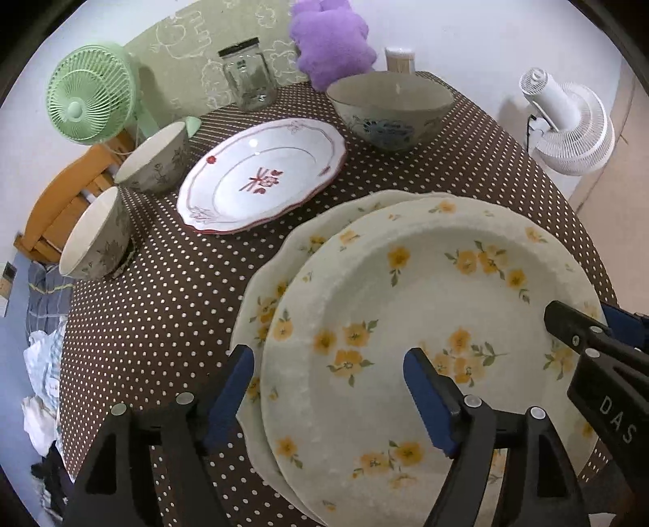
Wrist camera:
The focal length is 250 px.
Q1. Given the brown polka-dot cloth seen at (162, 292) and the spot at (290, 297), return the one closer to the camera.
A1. The spot at (290, 297)

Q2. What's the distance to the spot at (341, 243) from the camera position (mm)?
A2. 141 millimetres

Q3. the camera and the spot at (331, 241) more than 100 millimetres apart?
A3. Yes

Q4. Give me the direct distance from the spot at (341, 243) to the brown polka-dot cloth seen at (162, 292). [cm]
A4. 18.1 centimetres

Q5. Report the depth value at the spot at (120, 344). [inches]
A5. 7.3 inches

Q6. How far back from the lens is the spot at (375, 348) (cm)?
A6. 13.2 centimetres

